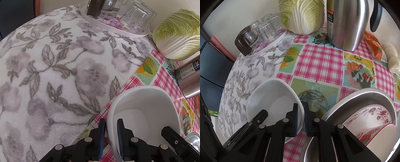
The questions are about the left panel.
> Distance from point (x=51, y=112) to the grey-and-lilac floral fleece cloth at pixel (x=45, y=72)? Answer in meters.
~0.066 m
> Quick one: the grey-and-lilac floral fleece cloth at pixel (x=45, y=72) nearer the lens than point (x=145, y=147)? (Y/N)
N
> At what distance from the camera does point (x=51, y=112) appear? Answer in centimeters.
~12.3 cm
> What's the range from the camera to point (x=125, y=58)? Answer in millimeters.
~208 mm
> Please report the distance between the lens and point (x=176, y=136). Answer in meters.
~0.080 m
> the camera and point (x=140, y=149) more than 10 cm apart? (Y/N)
N
